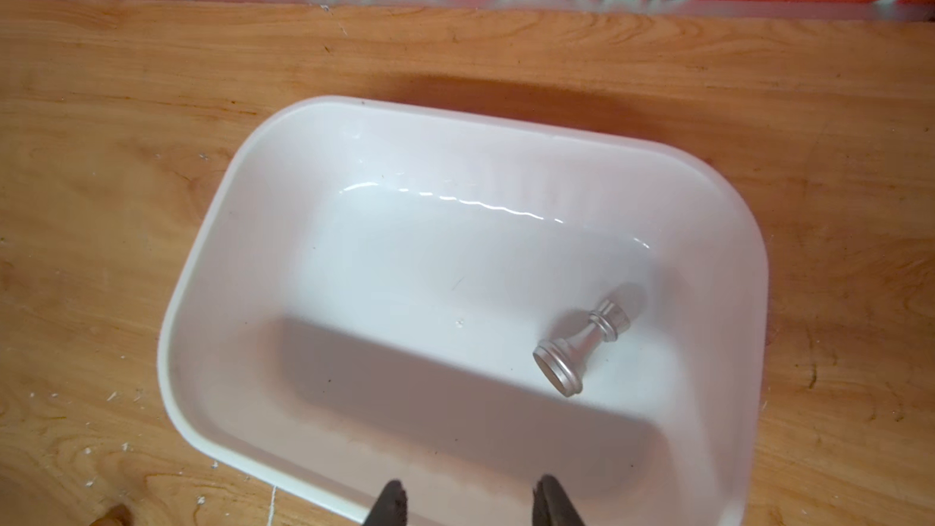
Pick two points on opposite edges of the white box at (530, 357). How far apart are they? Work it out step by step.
Real size: about 24.9 cm
Endpoints: (172, 295), (760, 398)
Apparent size = sqrt((760 - 172)^2 + (398 - 295)^2) = 597 px
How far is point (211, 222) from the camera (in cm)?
19.9
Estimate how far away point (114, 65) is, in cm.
34.6
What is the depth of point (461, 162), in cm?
21.3
